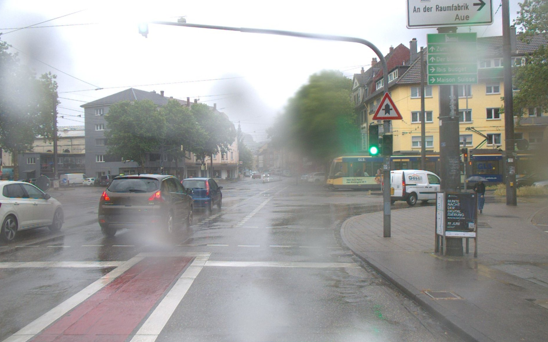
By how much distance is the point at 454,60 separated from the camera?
9.42 metres

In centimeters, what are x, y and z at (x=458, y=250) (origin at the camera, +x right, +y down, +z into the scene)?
(366, 152, 937)

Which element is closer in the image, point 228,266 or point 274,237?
point 228,266

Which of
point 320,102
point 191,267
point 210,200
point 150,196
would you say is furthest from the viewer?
point 320,102

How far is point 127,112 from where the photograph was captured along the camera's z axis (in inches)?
3044

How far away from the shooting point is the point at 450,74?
9591mm

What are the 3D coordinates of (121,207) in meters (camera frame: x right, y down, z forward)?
(-3.66, 0.84, 11.41)

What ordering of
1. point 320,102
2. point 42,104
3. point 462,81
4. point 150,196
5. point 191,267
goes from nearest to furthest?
point 191,267
point 462,81
point 150,196
point 320,102
point 42,104

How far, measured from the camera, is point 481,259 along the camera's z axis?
29.8ft

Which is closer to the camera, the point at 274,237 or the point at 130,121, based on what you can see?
the point at 274,237

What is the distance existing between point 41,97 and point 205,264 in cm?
7356

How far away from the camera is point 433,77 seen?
31.1ft

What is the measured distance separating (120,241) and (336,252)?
17.1 feet

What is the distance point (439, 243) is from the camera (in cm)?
1020

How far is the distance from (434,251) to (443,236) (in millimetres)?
503

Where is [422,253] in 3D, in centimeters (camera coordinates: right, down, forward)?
(311, 164, 985)

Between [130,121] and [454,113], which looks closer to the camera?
[454,113]

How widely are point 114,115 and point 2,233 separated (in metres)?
68.4

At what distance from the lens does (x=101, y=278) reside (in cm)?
1137

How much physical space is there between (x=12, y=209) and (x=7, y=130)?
218 feet

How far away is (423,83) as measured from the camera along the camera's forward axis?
388 inches

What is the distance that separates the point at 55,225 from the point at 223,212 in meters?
7.50

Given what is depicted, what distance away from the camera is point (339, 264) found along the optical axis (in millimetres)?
8713
